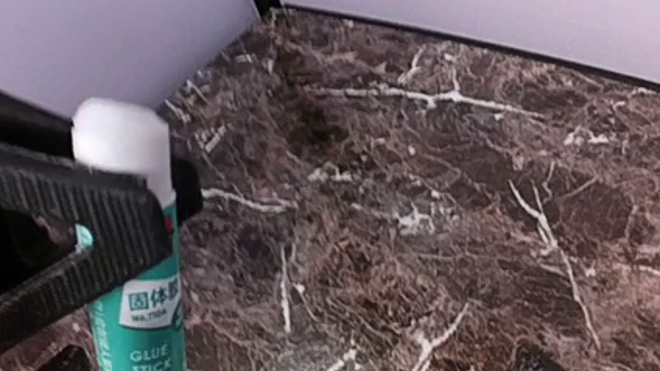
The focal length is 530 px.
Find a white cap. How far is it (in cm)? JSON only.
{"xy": [119, 137], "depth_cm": 10.6}
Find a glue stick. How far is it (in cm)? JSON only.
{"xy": [136, 318], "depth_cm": 10.9}
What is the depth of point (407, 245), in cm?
43.3
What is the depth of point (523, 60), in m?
0.554
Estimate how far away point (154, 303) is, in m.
0.110
